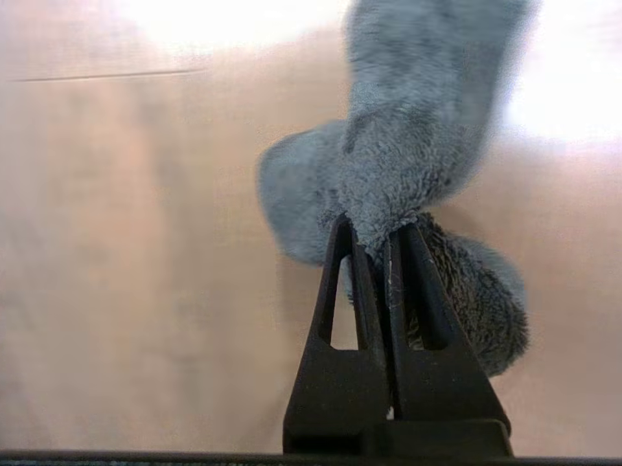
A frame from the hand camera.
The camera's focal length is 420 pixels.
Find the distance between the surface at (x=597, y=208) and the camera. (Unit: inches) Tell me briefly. In this image, the depth of the surface at (x=597, y=208) is roughly 8.3 in.
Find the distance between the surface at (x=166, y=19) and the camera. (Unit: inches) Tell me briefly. In this image, the depth of the surface at (x=166, y=19) is roughly 9.0 in.
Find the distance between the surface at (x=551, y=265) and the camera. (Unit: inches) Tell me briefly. In this image, the depth of the surface at (x=551, y=265) is roughly 9.0 in.
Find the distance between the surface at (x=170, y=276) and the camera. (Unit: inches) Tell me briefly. In this image, the depth of the surface at (x=170, y=276) is roughly 11.7 in.
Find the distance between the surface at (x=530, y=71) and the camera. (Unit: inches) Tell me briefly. In this image, the depth of the surface at (x=530, y=71) is roughly 7.7 in.
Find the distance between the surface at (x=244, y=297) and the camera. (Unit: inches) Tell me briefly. In this image, the depth of the surface at (x=244, y=297) is roughly 11.3 in.
